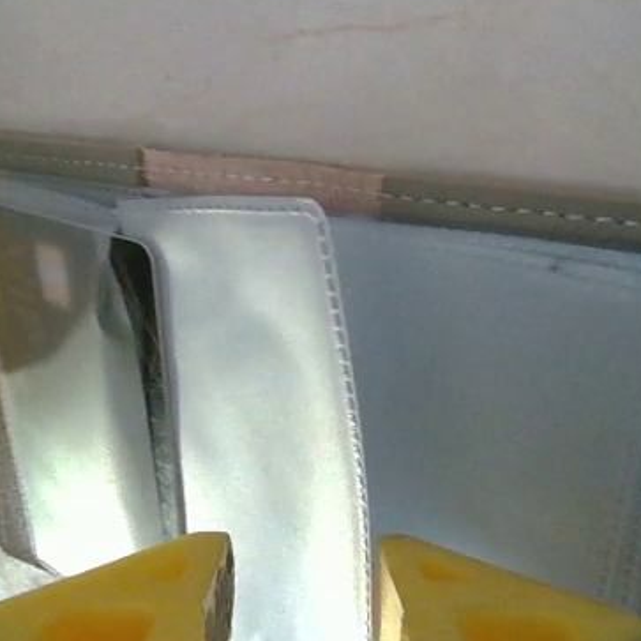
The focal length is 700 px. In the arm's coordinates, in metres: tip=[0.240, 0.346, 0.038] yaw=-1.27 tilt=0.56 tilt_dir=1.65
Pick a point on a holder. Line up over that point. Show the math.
Holder: at (580, 203)
Where the gripper would land: (372, 488)
Offset right in the picture ≈ 0.024 m
Offset up in the picture ≈ 0.047 m
Picture right, in the arm's axes = (cos(yaw), sin(yaw)) = (cos(-1.27), sin(-1.27)) = (0.296, -0.955)
Picture up, in the arm's axes = (-sin(yaw), cos(yaw)) = (0.955, 0.296)
Move = offset right × picture right + offset up × picture up = 0.024 × (0.296, -0.955) + 0.047 × (0.955, 0.296) = (0.052, -0.009) m
Goal = tip + move = (0.240, 0.346) + (0.052, -0.009) = (0.292, 0.337) m
Distance to move = √(0.052² + (-0.009)²) = 0.053 m
Lined up before the move (within 0.02 m)? 0.053 ≥ 0.02, so no
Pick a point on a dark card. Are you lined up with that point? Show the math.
Dark card: at (142, 313)
Where the gripper would land: (372, 488)
Offset right in the picture ≈ -0.046 m
Offset up in the picture ≈ 0.021 m
Picture right, in the arm's axes = (cos(yaw), sin(yaw)) = (cos(-1.27), sin(-1.27)) = (0.296, -0.955)
Picture up, in the arm's axes = (-sin(yaw), cos(yaw)) = (0.955, 0.296)
Move = offset right × picture right + offset up × picture up = -0.046 × (0.296, -0.955) + 0.021 × (0.955, 0.296) = (0.006, 0.050) m
Goal = tip + move = (0.240, 0.346) + (0.006, 0.050) = (0.246, 0.396) m
Distance to move = √(0.006² + 0.050²) = 0.050 m
Lined up (within 0.02 m)? 0.050 ≥ 0.02, so no
